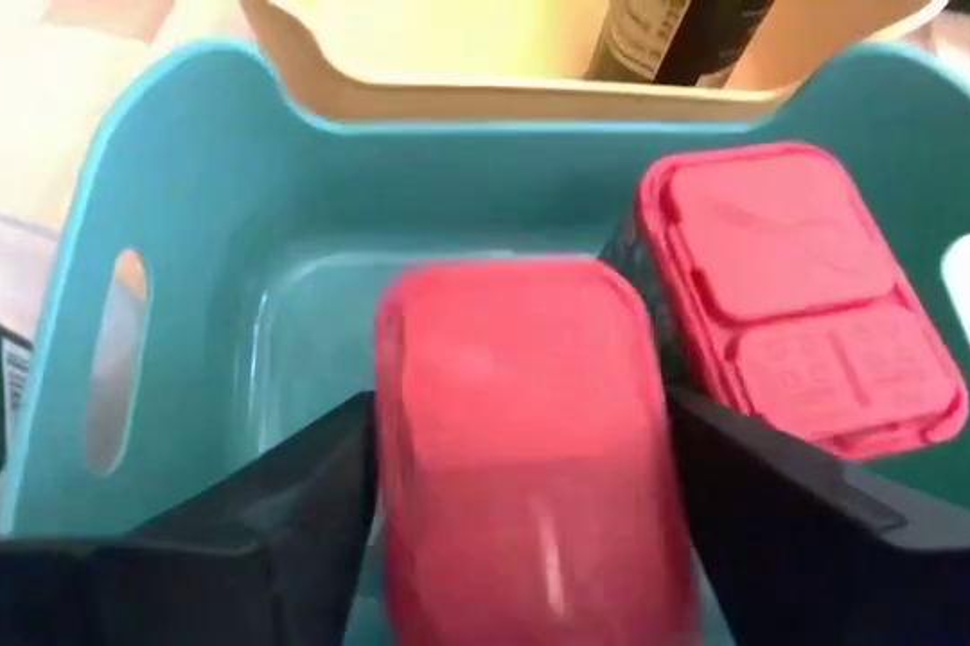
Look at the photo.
**If you pull the dark jar at (674,43) toward the centre of the photo, on which side of it are you, right or left?**
Left.

**Taking the dark jar at (674,43) as zero, is the gripper's sideways error toward the camera's left or right?**
Left.

